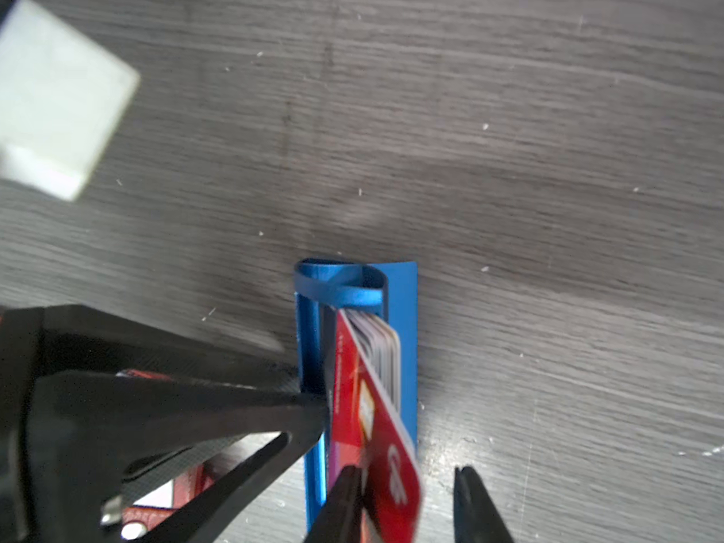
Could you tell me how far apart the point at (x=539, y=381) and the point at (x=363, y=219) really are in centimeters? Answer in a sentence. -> A straight line from the point at (x=539, y=381) to the point at (x=363, y=219) would be 8.8 centimeters long.
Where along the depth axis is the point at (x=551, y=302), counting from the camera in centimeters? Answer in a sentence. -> As far as I can tell, the point at (x=551, y=302) is 13.2 centimeters from the camera.
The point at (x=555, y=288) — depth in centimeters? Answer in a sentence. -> The camera sees the point at (x=555, y=288) at a depth of 13.1 centimeters.
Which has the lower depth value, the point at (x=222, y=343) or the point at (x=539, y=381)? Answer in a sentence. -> Looking at the point at (x=222, y=343) and the point at (x=539, y=381), the camera sits closer to the point at (x=539, y=381).
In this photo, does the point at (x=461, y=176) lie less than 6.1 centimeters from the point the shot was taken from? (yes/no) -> No.
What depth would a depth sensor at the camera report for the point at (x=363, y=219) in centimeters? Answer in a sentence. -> The depth of the point at (x=363, y=219) is 15.0 centimeters.
